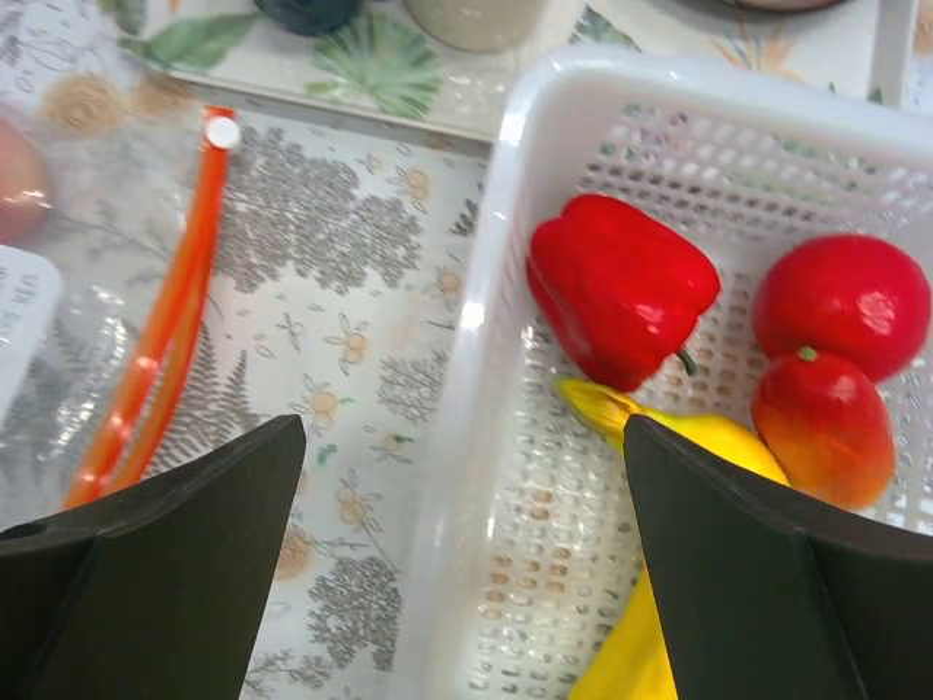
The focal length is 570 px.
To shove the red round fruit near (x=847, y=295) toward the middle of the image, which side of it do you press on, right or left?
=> right
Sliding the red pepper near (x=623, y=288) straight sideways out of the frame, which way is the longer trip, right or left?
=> left
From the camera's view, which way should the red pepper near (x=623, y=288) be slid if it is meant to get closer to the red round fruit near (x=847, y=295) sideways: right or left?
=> right
